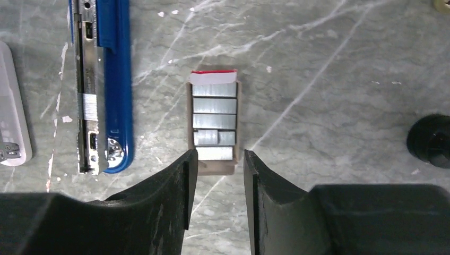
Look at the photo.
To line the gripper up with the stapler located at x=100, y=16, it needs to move 0.08 m left.
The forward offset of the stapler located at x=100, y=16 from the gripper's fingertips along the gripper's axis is 0.07 m.
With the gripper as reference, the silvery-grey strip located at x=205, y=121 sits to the left.
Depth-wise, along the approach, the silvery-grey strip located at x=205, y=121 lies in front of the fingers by 0.04 m.
